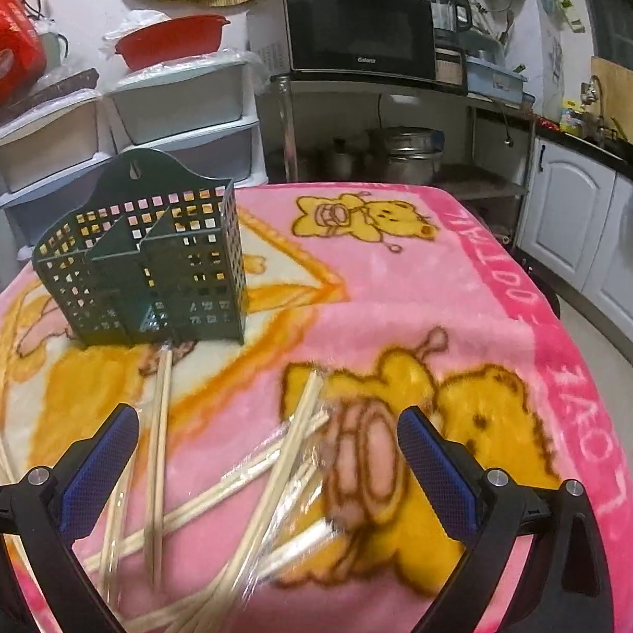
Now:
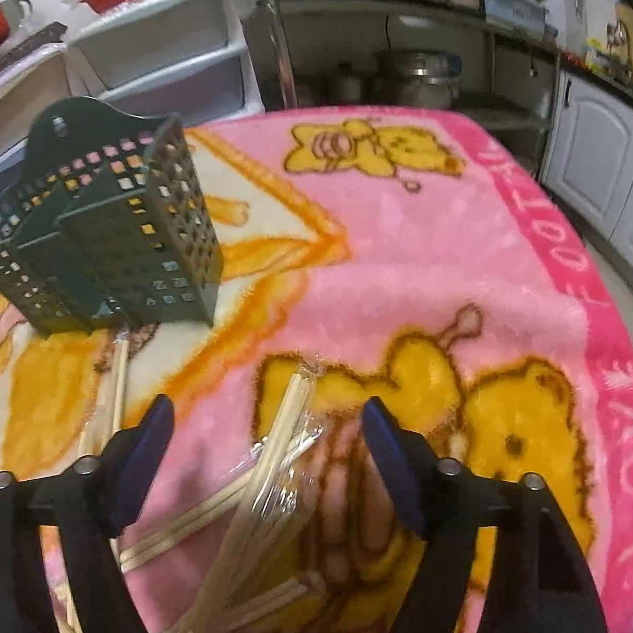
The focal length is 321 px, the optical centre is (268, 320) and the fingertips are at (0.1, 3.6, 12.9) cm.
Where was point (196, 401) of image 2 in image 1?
[233, 395]
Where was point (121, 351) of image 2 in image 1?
[166, 358]
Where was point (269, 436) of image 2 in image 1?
[294, 416]
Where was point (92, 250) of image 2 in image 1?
[157, 271]
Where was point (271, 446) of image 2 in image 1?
[297, 423]
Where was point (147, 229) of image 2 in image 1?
[216, 258]
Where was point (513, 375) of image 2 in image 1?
[475, 375]
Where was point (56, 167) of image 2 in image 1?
[121, 203]
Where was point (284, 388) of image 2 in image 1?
[304, 384]
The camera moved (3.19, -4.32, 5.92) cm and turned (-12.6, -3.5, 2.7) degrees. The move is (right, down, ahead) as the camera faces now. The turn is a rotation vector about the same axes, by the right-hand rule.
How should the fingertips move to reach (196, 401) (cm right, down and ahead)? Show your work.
Match in image 1: (233, 395)
Lens distortion: small
Without the rotation = (233, 395) rotated by (12.6, 3.5, -2.7) degrees = (255, 324)
Parallax in y = 324 − 401 = -77 px
Pixels from centre = 324 − 320 = 4 px
Depth = (focal length × move down − pixels from centre × move ahead) / parallax = (321 × (-4.32) − 4 × 5.92) / (-77) = (-1386.72 − 23.68) / (-77) = -1410.4 / (-77) = 18.3 cm
Right of the camera ≈ -4.2 cm
Down from the camera ≈ 4.8 cm
From the fingertips = (right, down, depth) − fingertips = (-4.2, 4.8, 18.3) − (0.1, 3.6, 12.9) = (-4.3, 1.2, 5.4) cm
Between the fingers? no
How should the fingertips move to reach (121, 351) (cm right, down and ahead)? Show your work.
Match in image 1: (166, 358)
Lens distortion: too large to triangulate
Estimated depth ≈ 20.5 cm
Right of the camera ≈ -10.1 cm
Down from the camera ≈ 2.1 cm
From the fingertips = (right, down, depth) − fingertips = (-10.1, 2.1, 20.5) − (0.1, 3.6, 12.9) = (-10.2, -1.5, 7.6) cm
Between the fingers? no
